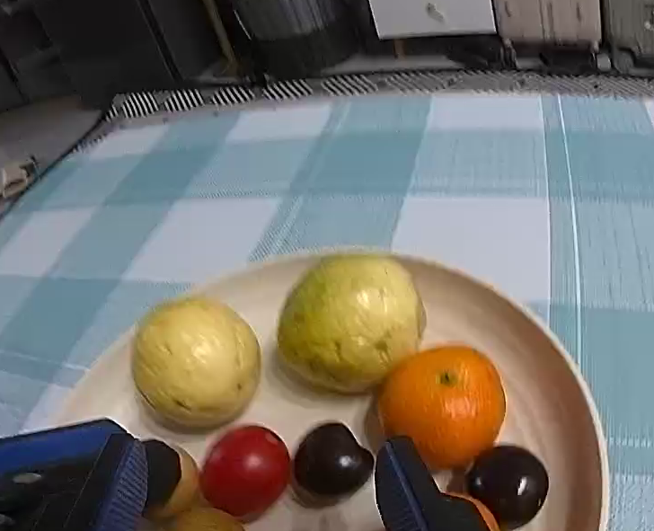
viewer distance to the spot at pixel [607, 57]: 130.3 cm
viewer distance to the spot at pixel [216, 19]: 178.6 cm
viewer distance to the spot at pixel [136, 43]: 179.2 cm
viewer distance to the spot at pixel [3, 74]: 224.1 cm
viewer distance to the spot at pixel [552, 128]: 31.7 cm
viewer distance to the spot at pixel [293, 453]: 18.9 cm
